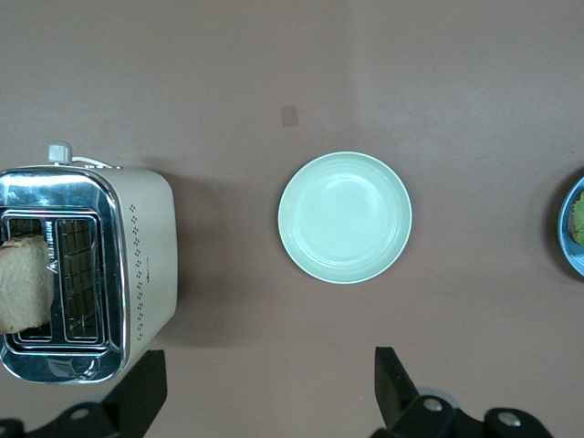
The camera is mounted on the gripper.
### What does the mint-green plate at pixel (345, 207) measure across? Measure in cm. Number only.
19.9

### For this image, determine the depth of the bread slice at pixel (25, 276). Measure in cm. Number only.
37.4

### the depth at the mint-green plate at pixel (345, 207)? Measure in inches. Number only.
21.3

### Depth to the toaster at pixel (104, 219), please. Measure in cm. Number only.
37.4

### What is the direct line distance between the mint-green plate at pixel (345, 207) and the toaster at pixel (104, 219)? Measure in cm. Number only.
32.6

